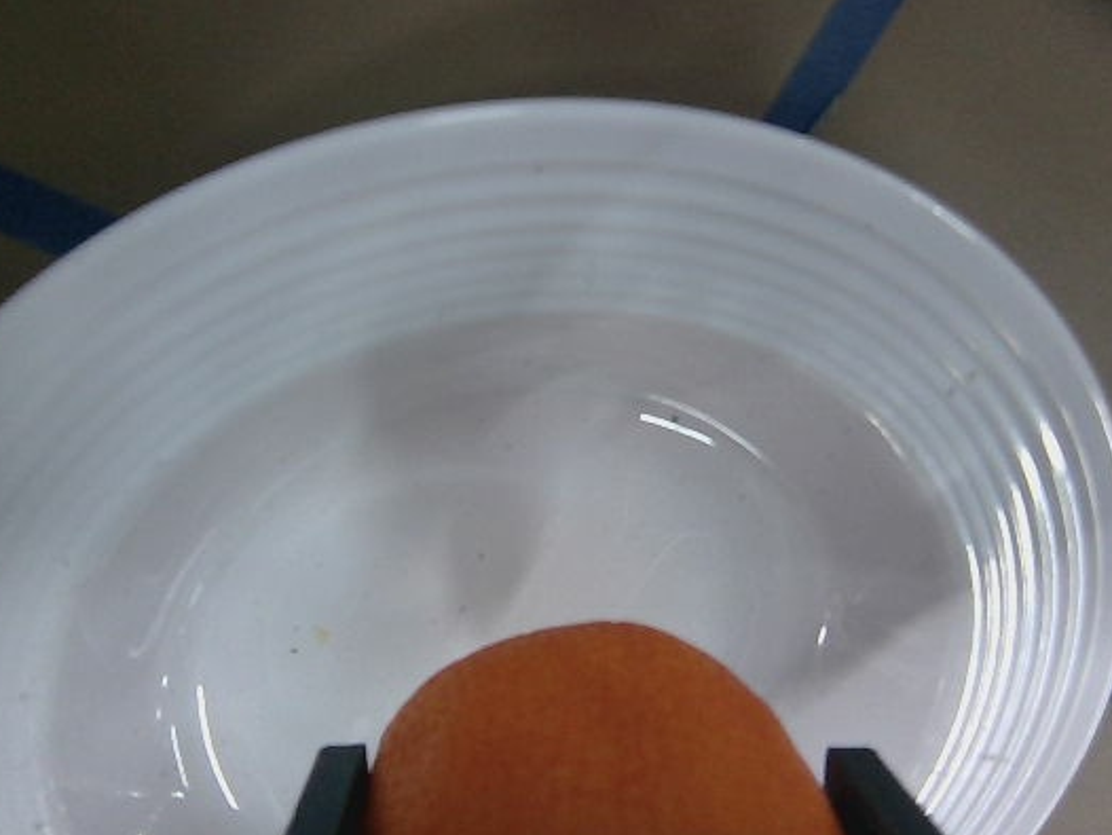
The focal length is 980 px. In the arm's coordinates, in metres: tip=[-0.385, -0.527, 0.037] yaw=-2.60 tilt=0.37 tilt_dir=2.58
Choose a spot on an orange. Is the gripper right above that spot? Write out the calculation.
Orange: at (582, 785)
Going straight down, the gripper lands at: (539, 632)
Error right in the picture ≈ -0.008 m (measured in the arm's xy plane; from this camera angle, the point appears right of the landing spot)
Error up in the picture ≈ 0.028 m (measured in the arm's xy plane; from this camera angle, the point appears below the landing spot)
Picture right, in the arm's axes = (cos(yaw), sin(yaw)) = (cos(-2.60), sin(-2.60)) = (-0.857, -0.516)
Picture up, in the arm's axes = (-sin(yaw), cos(yaw)) = (0.516, -0.857)
Move = error right × picture right + error up × picture up = -0.008 × (-0.857, -0.516) + 0.028 × (0.516, -0.857) = (0.021, -0.020) m
Target = tip + move = (-0.385, -0.527) + (0.021, -0.020) = (-0.364, -0.547) m
Distance to move = √(0.021² + (-0.020)²) = 0.029 m
Lined up (within 0.02 m)? 0.029 ≥ 0.02, so no
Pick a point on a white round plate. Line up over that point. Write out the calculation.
White round plate: at (421, 387)
Going straight down, the gripper lands at: (539, 632)
Error right in the picture ≈ -0.021 m
Error up in the picture ≈ 0.065 m
Picture right, in the arm's axes = (cos(yaw), sin(yaw)) = (cos(-2.60), sin(-2.60)) = (-0.857, -0.516)
Picture up, in the arm's axes = (-sin(yaw), cos(yaw)) = (0.516, -0.857)
Move = error right × picture right + error up × picture up = -0.021 × (-0.857, -0.516) + 0.065 × (0.516, -0.857) = (0.052, -0.045) m
Target = tip + move = (-0.385, -0.527) + (0.052, -0.045) = (-0.333, -0.572) m
Distance to move = √(0.052² + (-0.045)²) = 0.069 m
Already lined up (within 0.02 m)? 0.069 ≥ 0.02, so no
